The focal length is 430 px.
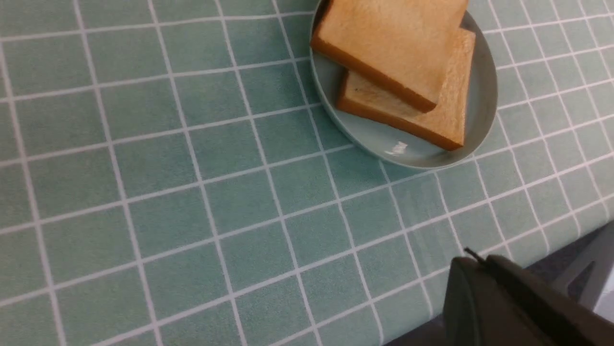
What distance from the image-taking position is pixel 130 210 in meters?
0.270

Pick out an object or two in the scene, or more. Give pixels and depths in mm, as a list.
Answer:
- plate (407,148): 358 mm

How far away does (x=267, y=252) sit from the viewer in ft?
0.980

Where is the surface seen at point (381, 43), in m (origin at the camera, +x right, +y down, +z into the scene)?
(0.055, -0.104, 0.335)

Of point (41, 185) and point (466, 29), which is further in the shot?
point (466, 29)

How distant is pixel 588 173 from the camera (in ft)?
1.543

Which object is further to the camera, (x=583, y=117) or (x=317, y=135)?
(x=583, y=117)

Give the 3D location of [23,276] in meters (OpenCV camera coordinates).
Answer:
(-0.157, 0.054, 0.238)

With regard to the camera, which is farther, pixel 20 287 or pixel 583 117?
pixel 583 117

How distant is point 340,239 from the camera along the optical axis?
0.325 m

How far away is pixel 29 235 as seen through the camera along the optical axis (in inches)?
9.62

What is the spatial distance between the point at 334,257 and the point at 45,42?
23.8cm

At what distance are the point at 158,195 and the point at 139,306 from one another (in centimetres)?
6.8

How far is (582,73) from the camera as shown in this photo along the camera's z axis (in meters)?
0.513

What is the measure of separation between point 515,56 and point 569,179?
0.142m

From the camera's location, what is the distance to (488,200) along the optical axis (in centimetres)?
39.8

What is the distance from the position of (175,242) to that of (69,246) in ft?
0.191

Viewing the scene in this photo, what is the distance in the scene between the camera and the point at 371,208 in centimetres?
34.3
